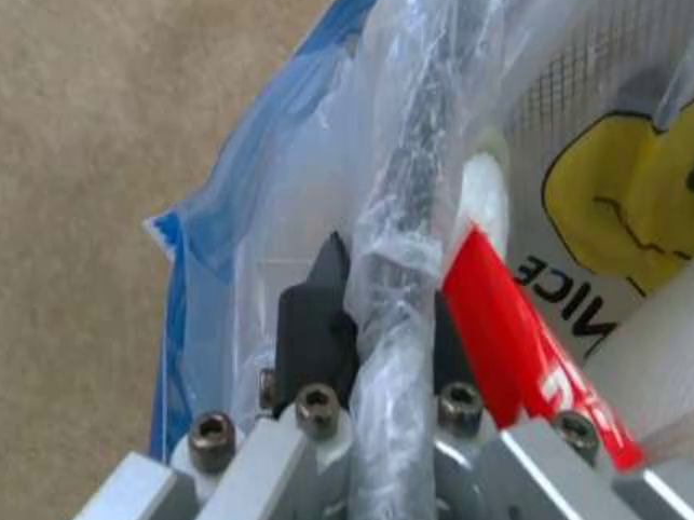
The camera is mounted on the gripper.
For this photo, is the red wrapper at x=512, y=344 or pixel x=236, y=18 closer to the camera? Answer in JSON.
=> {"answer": "red wrapper at x=512, y=344"}
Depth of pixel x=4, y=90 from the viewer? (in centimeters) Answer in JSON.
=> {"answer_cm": 44.1}
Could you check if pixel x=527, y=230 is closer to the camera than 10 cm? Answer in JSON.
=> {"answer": false}
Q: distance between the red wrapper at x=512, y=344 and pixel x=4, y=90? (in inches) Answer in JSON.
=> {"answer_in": 18.7}
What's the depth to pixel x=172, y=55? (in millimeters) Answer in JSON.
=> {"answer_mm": 508}
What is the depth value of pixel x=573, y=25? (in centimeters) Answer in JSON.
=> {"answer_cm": 16.0}
